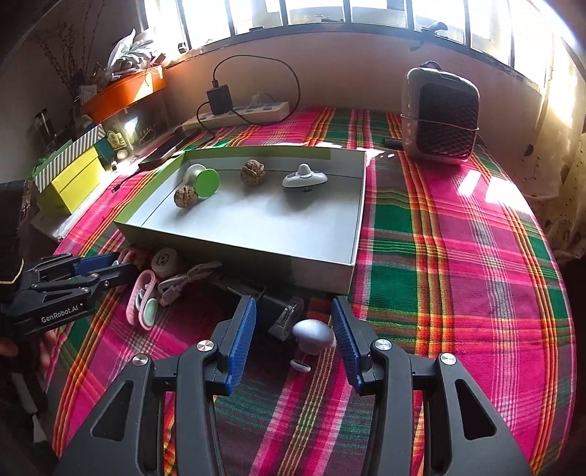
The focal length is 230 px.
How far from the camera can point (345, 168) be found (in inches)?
9.07

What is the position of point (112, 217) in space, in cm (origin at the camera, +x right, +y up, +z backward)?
(-27.5, 4.3, -26.3)

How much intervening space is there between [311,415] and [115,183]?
0.497 metres

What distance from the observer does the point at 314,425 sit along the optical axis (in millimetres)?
97

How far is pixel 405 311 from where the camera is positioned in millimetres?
136

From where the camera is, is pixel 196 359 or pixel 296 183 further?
pixel 296 183

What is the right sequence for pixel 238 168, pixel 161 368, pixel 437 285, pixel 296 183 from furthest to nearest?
pixel 238 168
pixel 296 183
pixel 437 285
pixel 161 368

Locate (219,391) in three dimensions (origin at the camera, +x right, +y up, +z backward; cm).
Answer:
(-2.5, -5.1, -6.4)

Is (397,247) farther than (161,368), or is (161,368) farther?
(397,247)

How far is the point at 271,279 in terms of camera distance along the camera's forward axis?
15.9cm

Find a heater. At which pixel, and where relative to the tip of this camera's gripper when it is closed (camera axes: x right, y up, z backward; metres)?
[439, 117], offset (0.182, 0.195, -0.071)

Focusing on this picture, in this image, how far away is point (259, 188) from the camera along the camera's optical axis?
24.1 centimetres

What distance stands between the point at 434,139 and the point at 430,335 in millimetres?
240

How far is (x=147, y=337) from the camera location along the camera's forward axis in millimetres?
141

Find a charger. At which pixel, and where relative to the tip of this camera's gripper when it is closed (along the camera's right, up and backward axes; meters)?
[219,100], offset (-0.161, 0.361, -0.282)

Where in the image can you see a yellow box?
(71, 182)

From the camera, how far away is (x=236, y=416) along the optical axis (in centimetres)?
10.3

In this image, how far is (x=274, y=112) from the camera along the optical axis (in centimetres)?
38.8

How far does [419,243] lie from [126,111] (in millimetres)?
657

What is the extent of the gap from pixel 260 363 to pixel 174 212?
195 millimetres
